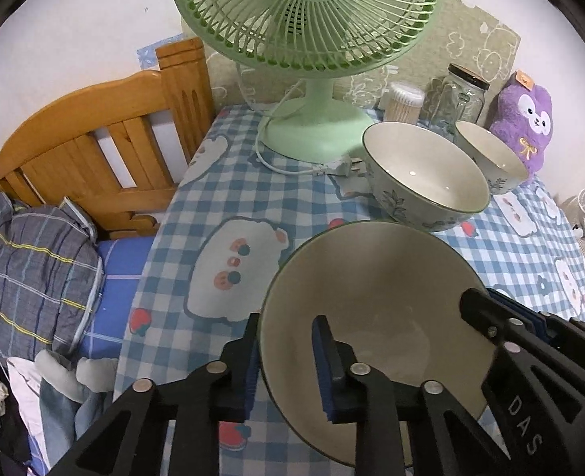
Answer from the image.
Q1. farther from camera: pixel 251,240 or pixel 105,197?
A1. pixel 105,197

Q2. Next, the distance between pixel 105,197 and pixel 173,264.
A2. approx. 21.5 inches

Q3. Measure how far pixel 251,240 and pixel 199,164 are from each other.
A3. approx. 5.3 inches

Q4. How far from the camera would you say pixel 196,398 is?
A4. approx. 2.2 inches

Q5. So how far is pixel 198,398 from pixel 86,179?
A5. approx. 27.1 inches

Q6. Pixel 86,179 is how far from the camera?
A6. approx. 18.3 inches

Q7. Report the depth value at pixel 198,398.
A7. approx. 2.2 inches

